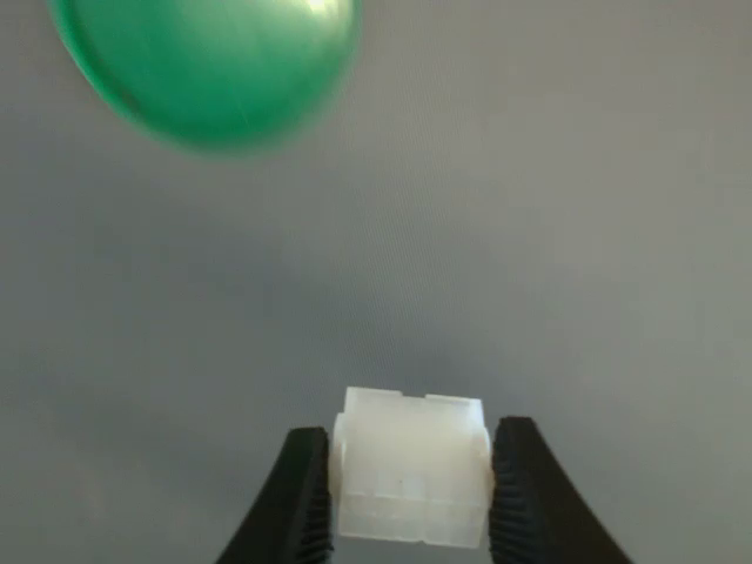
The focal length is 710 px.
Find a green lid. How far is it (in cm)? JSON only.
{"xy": [220, 73], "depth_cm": 21.7}
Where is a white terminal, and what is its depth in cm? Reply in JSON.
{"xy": [411, 481], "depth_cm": 11.6}
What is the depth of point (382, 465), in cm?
11.7
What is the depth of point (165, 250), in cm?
23.7
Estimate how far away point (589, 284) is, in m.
0.238
